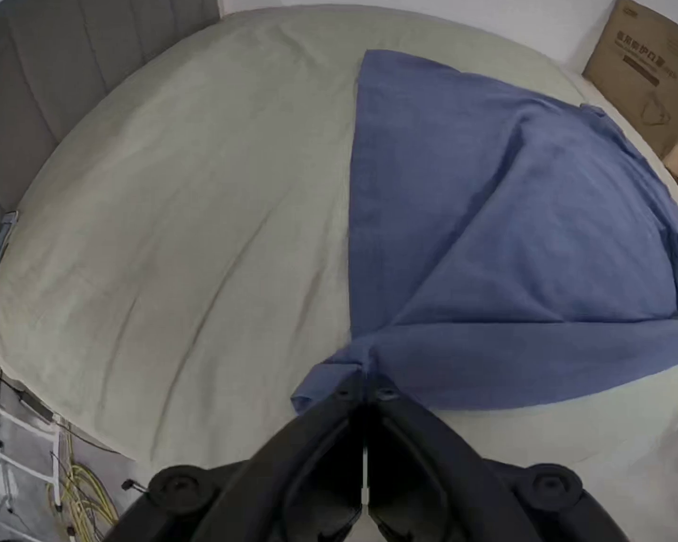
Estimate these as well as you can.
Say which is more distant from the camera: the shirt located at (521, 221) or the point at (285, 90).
point at (285, 90)
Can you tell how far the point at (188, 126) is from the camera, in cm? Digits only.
22.6
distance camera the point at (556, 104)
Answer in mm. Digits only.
272
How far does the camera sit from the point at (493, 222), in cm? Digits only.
20.2
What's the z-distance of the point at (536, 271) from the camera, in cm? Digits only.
19.0
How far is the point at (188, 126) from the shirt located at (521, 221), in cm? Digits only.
34.1
